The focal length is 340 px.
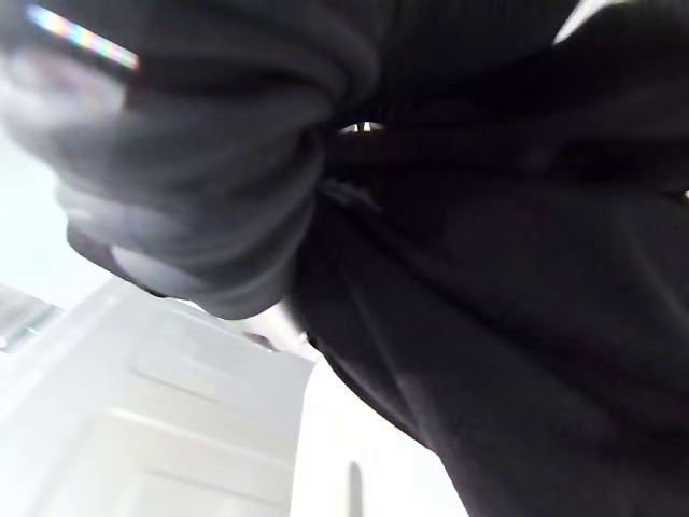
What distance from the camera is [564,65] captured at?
101mm

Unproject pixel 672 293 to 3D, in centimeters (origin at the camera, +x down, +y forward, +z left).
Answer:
(0.5, 8.7, -8.9)

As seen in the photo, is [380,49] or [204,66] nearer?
[204,66]

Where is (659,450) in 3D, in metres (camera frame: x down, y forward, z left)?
(0.041, 0.077, -0.077)

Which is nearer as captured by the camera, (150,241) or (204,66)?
(204,66)

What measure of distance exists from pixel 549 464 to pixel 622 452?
0.018 meters

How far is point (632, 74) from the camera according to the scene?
0.321 feet

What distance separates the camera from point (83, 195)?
0.074 meters

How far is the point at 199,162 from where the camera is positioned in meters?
0.064

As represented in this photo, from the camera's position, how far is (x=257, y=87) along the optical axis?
62 millimetres

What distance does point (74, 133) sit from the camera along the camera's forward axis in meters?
0.060

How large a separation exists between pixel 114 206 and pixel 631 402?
0.423 ft

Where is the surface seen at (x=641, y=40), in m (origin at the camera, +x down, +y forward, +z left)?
(-0.068, 0.096, -0.090)

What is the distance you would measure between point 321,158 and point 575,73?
81 mm

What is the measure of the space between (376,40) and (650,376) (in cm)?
10.1

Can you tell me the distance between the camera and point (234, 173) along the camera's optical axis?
7.1cm

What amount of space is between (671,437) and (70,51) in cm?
14.0

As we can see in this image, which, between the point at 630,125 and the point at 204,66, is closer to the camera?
the point at 204,66

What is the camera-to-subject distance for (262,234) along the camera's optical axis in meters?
0.087

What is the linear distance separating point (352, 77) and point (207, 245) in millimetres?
51

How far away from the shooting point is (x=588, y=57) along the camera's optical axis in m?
0.099
